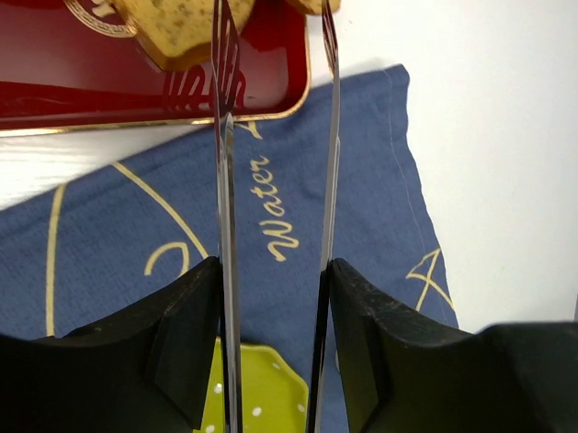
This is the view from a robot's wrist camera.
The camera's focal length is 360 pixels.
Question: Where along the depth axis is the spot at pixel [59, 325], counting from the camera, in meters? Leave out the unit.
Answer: 0.222

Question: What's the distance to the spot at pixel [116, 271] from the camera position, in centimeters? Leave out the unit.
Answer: 23.3

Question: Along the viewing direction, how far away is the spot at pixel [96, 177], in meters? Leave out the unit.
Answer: 0.216

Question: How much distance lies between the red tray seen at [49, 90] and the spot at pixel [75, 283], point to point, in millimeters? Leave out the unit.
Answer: 116

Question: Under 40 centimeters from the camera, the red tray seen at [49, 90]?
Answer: Yes

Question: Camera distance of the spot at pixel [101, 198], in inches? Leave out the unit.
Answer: 8.7

